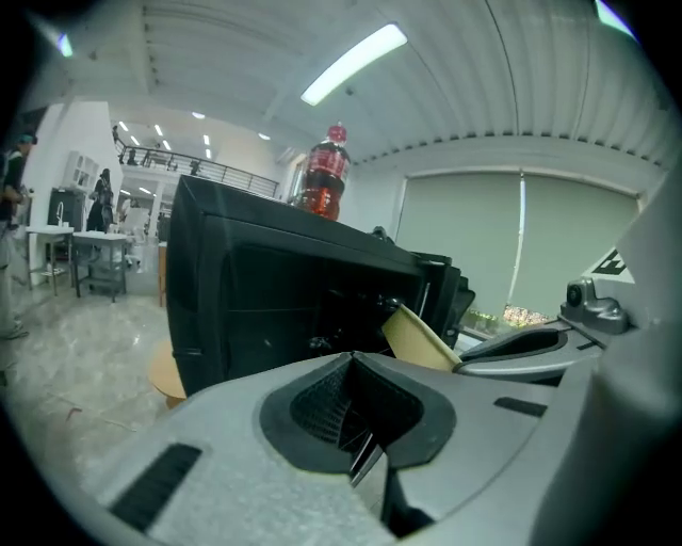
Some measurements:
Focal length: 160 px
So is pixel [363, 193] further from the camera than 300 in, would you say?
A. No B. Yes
A
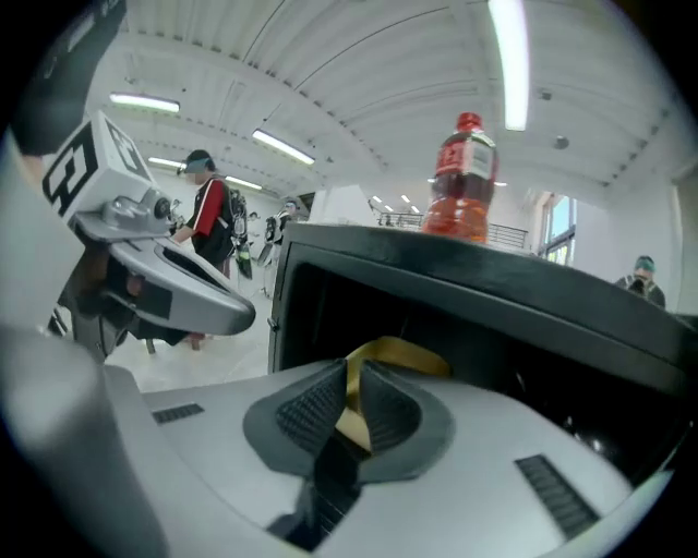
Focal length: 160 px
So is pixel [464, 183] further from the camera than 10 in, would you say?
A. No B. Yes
A
